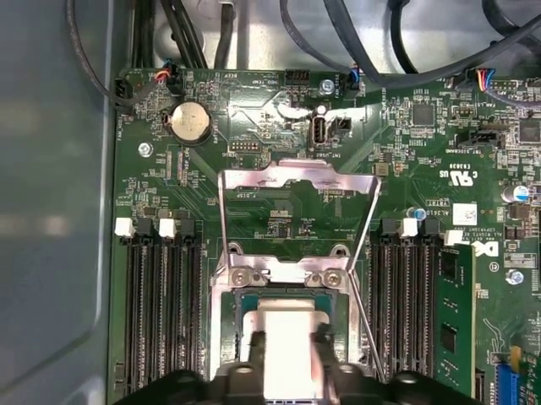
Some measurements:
Q1. At what distance from the camera does the open socket near <228, 286> appear? Spell it out.
A1. Seventeen centimetres

Q2. I want to know how far the cpu near <290, 324> is from the green memory stick near <455, 324>. Spell it out.
A2. Eight centimetres

Q3. Compared to the cpu near <290, 324>, how much farther from the lens is the point at <521, 71>? Spell it out.
A3. Three centimetres

Q4. how far away is the green memory stick near <455, 324> from the camera in this shot
Spell it out.
A4. Fifteen centimetres

